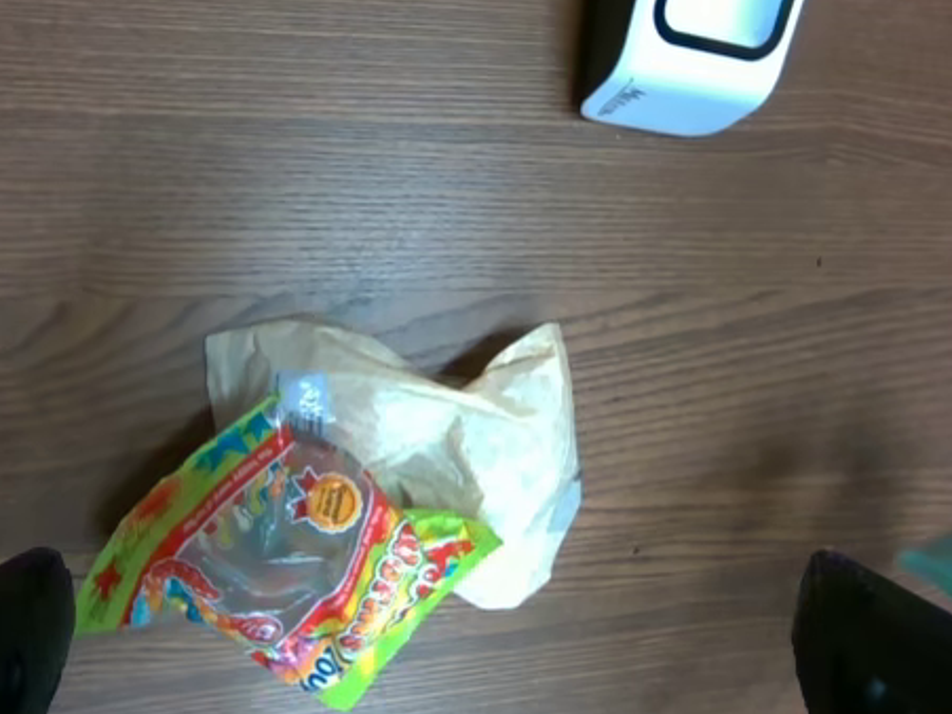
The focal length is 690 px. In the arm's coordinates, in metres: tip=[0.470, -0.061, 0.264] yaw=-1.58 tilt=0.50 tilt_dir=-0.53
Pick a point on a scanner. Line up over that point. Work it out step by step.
Scanner: pixel (697, 41)
Spot straight below the gripper: (293, 406)
Gap right in the picture ≈ 0.191 m
Gap up in the picture ≈ 0.177 m
Picture right, in the arm's axes = (cos(yaw), sin(yaw)) = (cos(-1.58), sin(-1.58)) = (-0.009, -1.000)
Picture up, in the arm's axes = (-sin(yaw), cos(yaw)) = (1.000, -0.009)
Move = gap right × picture right + gap up × picture up = 0.191 × (-0.009, -1.000) + 0.177 × (1.000, -0.009) = (0.175, -0.193) m
Target = tip + move = (0.470, -0.061) + (0.175, -0.193) = (0.645, -0.254) m
Length of the move = √(0.175² + (-0.193)²) = 0.261 m
Lined up before the move (within 0.02 m)? 0.261 ≥ 0.02, so no
